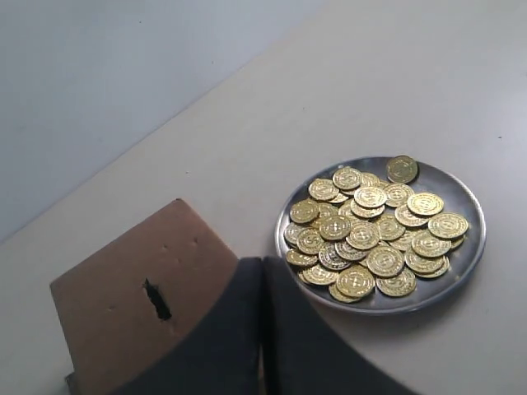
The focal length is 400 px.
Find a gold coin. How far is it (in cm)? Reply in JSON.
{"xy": [401, 168], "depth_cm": 46.3}
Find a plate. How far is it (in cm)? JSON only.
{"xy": [432, 180], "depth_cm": 44.5}
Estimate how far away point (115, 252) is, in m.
0.35
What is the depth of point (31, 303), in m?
0.49
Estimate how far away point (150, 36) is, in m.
0.65
